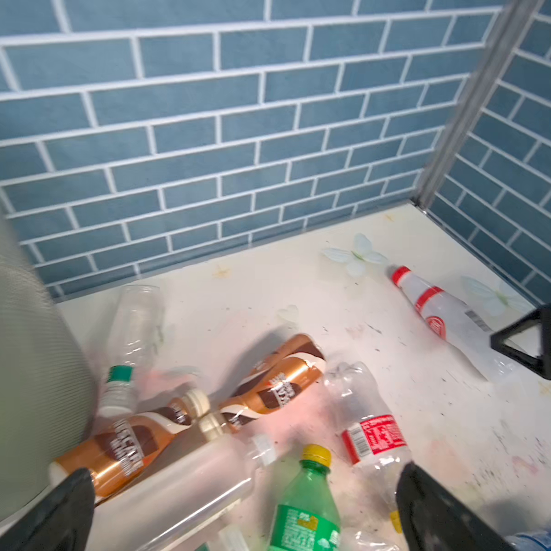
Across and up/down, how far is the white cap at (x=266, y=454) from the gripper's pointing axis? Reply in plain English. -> In the end effector's frame, pointing the fingers straight at the white cap at (x=266, y=454) calls for a shift of 2.7 cm right and 19.4 cm down.
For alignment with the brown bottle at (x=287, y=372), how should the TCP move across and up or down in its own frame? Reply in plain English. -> The in-plane displacement from the gripper axis to the brown bottle at (x=287, y=372) amounts to 5.6 cm right and 14.7 cm down.
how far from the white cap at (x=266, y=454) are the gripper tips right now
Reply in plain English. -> My estimate: 25.4 cm.
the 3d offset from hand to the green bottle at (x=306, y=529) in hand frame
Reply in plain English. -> 5.7 cm right, 19.9 cm down and 9.6 cm forward in the gripper frame.
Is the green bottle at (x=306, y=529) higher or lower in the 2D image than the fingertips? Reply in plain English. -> The green bottle at (x=306, y=529) is lower in the 2D image.
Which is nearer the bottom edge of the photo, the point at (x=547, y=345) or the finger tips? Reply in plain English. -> The finger tips are closer to the bottom edge than the point at (x=547, y=345).
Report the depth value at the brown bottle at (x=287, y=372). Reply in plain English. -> Roughly 36.5 cm.
